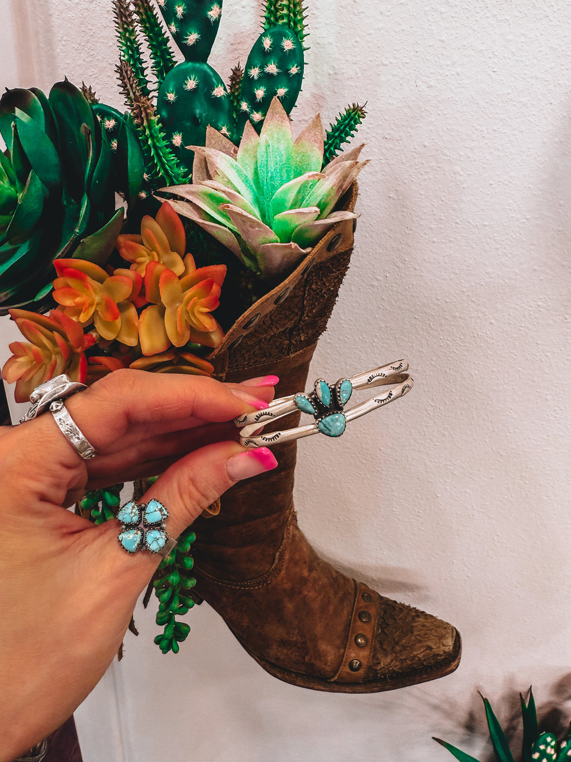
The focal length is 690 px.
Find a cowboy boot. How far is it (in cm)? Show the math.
Location: (272, 541)
Opposite edges: (269, 293), (329, 690)
Apparent size = sqrt((329 - 269)^2 + (690 - 293)^2) = 402 px
Actual size ≈ 30.0 cm
Distance from the camera = focal length * actual size / apparent size = 690 * 30.0 / 402 = 51.5 cm
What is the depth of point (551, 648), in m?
0.62
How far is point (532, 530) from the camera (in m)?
0.58
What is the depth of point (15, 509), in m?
0.36
